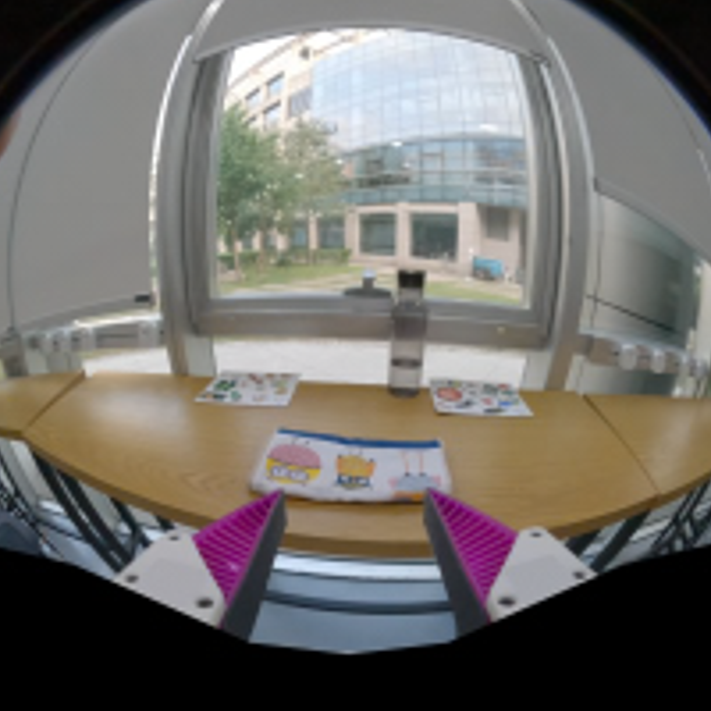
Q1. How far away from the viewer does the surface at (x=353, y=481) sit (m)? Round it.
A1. 0.38 meters

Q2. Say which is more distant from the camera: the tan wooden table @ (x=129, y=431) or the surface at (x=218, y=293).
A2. The surface at (x=218, y=293)

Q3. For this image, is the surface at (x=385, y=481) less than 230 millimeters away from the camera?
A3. No

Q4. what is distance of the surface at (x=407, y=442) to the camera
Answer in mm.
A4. 465 millimeters

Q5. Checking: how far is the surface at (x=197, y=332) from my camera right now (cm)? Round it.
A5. 74 centimeters

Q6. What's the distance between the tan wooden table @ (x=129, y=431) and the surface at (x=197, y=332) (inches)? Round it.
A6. 13 inches

